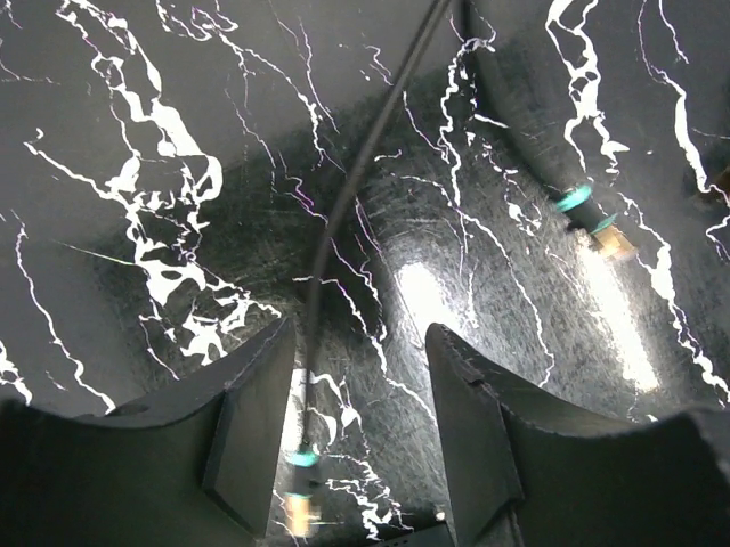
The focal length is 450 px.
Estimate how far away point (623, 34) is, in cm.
21.1
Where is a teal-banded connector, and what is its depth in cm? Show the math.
Pixel: (576, 204)
Endpoints: (565, 192), (625, 257)
Apparent span = √((625 − 565)² + (257 − 192)²) = 88 px
Actual span ≈ 4.5 cm
Distance = focal length × actual span ÷ apparent span = 450 × 4.5 ÷ 88 = 23.0 cm
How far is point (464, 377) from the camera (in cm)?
9.9
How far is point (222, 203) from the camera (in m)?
0.211
